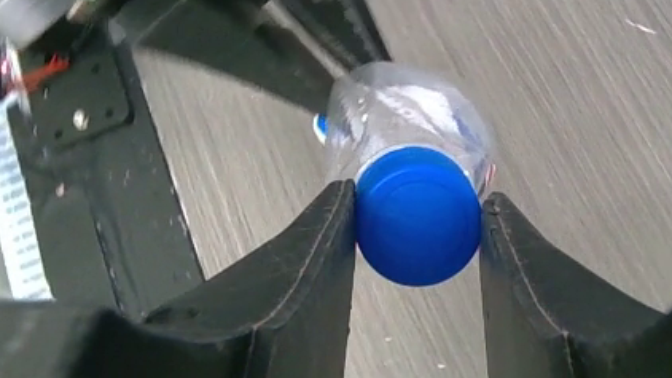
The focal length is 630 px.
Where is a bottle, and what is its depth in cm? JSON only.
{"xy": [432, 169], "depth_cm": 14.0}
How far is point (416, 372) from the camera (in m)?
0.414
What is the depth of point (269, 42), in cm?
20.3
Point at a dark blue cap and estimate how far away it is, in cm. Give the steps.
Position in the image: (418, 204)
Opposite edges: (419, 147), (419, 286)
Size in pixels = 286 - 147 = 139 px
Real size: about 3.1 cm
Distance from the camera = focal length * real size / size in pixels = 630 * 3.1 / 139 = 14.1 cm
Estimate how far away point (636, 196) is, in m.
0.443
